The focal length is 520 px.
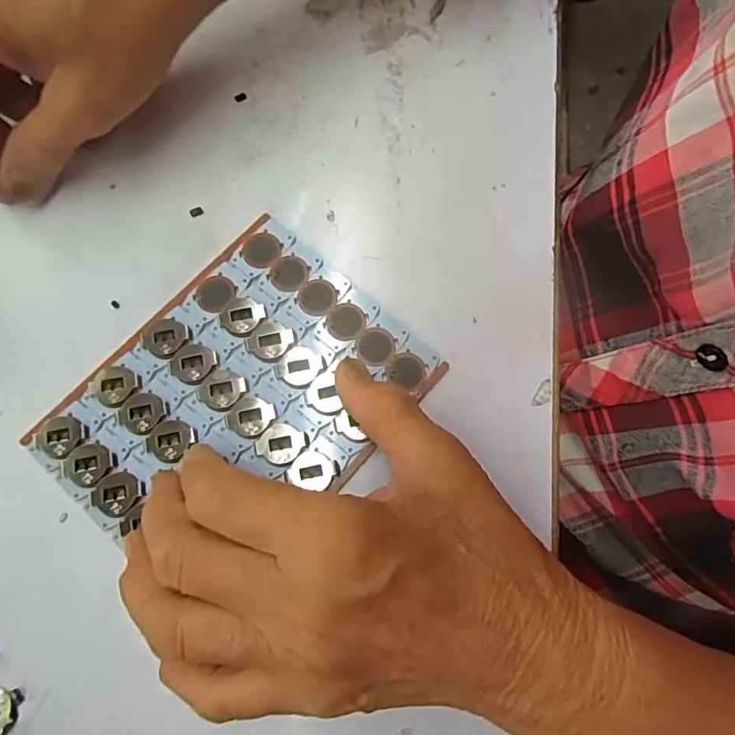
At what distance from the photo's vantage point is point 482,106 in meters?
0.278

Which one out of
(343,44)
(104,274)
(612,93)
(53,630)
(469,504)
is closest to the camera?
(469,504)

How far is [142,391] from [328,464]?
0.293ft

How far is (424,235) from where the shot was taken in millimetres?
259

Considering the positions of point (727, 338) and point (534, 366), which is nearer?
point (727, 338)

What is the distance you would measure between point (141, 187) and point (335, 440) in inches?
6.40

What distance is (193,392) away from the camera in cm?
23.2

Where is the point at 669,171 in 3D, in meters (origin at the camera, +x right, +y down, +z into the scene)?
(0.119, -0.077, 0.205)

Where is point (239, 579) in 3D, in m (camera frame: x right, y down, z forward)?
(-0.040, 0.067, 0.163)

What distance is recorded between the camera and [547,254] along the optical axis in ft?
0.823

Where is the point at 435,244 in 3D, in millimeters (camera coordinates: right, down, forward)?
(34, -60, 257)

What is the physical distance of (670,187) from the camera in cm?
20.6

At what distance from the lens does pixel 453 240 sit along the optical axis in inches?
10.09

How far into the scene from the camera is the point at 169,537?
17.5 centimetres

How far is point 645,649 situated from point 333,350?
6.43 inches

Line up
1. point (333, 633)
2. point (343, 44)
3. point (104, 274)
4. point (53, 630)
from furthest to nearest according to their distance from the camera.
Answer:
point (343, 44) → point (104, 274) → point (53, 630) → point (333, 633)

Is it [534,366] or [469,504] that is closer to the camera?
[469,504]

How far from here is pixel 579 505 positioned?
0.912 feet

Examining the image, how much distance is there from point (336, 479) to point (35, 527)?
12.8 cm

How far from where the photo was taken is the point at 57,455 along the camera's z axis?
223mm

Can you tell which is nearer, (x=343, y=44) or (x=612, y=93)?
(x=343, y=44)

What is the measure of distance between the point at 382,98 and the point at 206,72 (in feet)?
0.311

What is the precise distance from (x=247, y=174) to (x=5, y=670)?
24.0cm
